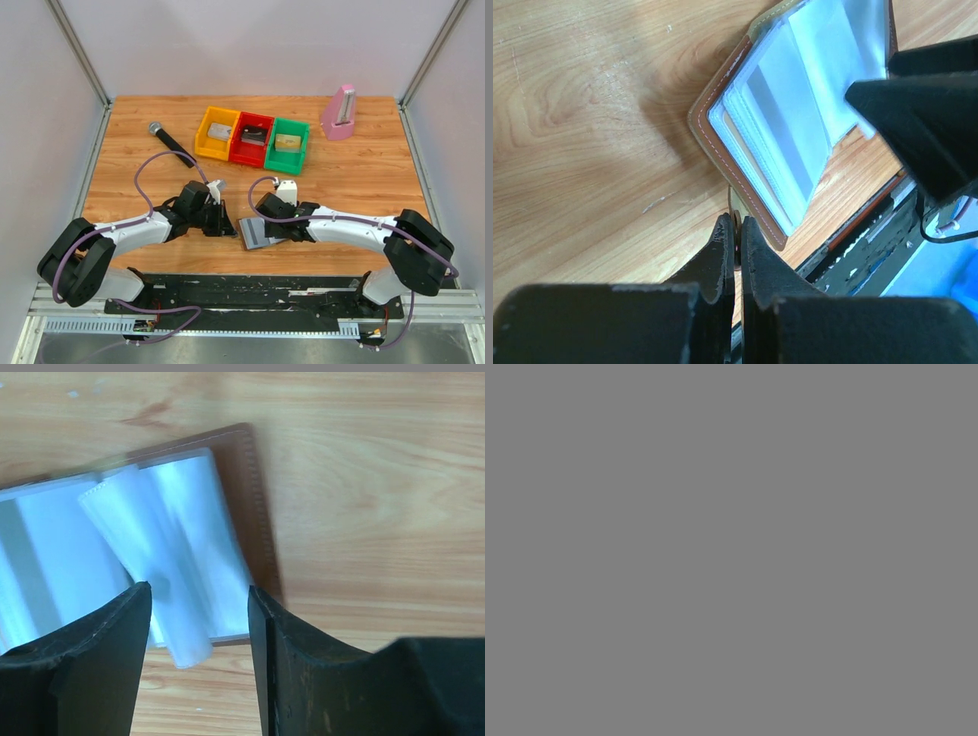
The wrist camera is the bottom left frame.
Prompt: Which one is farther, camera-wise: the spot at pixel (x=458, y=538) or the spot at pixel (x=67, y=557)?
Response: spot at pixel (x=458, y=538)

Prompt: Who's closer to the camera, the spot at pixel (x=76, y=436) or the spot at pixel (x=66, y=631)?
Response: spot at pixel (x=66, y=631)

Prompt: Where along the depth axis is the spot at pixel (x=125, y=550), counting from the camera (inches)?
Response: 5.7

